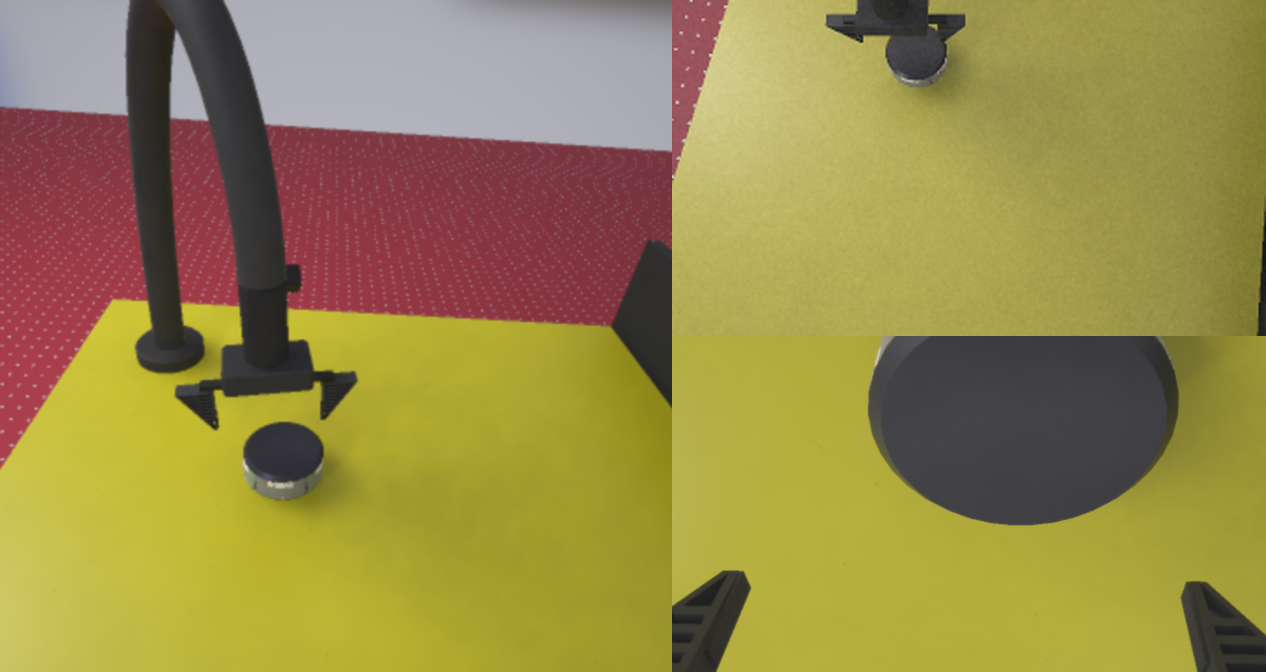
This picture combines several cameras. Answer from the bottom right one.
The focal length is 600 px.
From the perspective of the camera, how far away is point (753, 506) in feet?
0.794

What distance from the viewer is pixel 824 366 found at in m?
0.191

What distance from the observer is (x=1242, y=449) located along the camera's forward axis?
8.26 inches

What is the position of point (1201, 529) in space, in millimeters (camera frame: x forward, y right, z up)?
(243, 97, -11)

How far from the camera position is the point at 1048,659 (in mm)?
328

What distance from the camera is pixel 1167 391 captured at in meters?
0.150

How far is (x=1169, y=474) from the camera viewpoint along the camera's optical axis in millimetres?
220

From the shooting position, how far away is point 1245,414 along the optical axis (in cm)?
19.8

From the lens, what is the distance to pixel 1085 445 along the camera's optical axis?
16.5 cm

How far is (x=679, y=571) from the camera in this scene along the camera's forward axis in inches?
10.85
